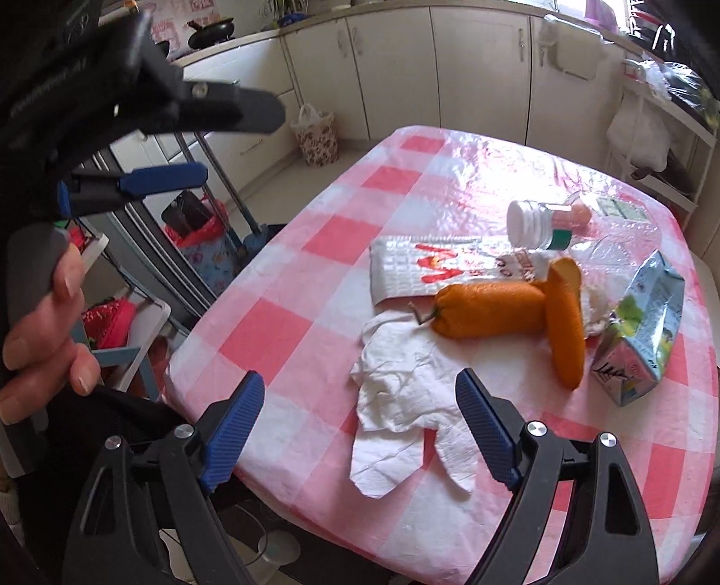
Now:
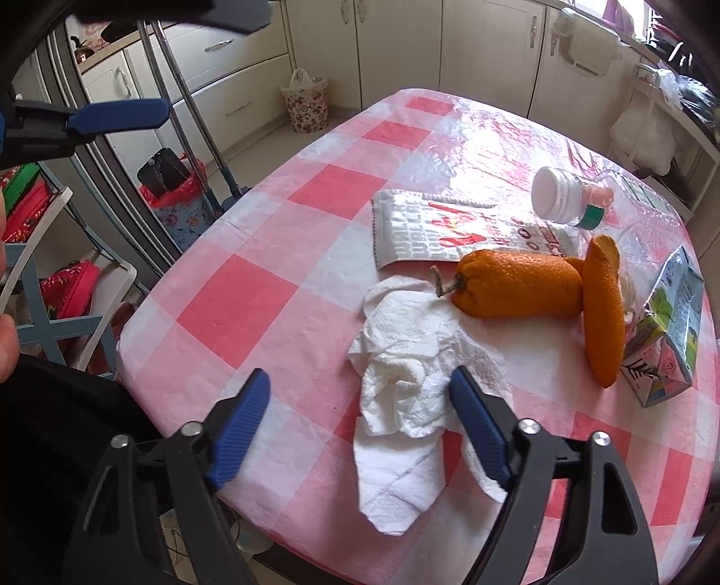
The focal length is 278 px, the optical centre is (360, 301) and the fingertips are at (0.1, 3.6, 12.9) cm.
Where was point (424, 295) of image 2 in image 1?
[408, 324]
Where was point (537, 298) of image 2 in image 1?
[500, 319]
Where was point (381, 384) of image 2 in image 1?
[372, 395]
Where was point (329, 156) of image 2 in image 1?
[334, 207]
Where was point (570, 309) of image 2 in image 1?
[536, 325]
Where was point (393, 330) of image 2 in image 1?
[381, 354]
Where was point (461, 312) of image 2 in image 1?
[439, 335]
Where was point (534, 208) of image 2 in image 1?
[509, 238]
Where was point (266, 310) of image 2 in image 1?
[288, 340]
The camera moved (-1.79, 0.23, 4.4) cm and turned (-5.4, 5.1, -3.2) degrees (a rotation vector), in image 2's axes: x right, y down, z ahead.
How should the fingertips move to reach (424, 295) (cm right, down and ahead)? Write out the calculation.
Same point in image 1: (408, 324)
Lens distortion: small
Without the rotation = (408, 324) rotated by (5.4, -5.1, 3.2) degrees = (382, 300)
Disparity in x = 382 - 424 = -42 px
Pixels from centre = 382 - 360 = 22 px
Depth = (focal length · move right - pixels from centre · move ahead) / disparity = (278 · (-1.79) - 22 · 4.4) / (-42) = (-497.62 - 96.8) / (-42) = -594.42 / (-42) = 14.2 cm
Right of the camera = (x - centre x) · depth / focal length = (424 - 360) · 14.2 / 278 = 3.3 cm
Down from the camera = (y - centre y) · depth / focal length = (295 - 301) · 14.2 / 278 = -0.3 cm
From the fingertips = (right, down, depth) - fingertips = (3.3, -0.3, 14.2) - (0.1, 3.6, 12.9) = (3.2, -3.9, 1.3) cm
Would the fingertips close on that exact spot? no
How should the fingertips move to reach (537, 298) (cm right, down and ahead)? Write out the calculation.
Same point in image 1: (500, 319)
Lens distortion: too large to triangulate
Depth by eye ≈ 12.3 cm
Right of the camera ≈ 9.2 cm
Down from the camera ≈ -0.2 cm
From the fingertips = (right, down, depth) - fingertips = (9.2, -0.2, 12.3) - (0.1, 3.6, 12.9) = (9.1, -3.8, -0.6) cm
Would the fingertips close on that exact spot? no
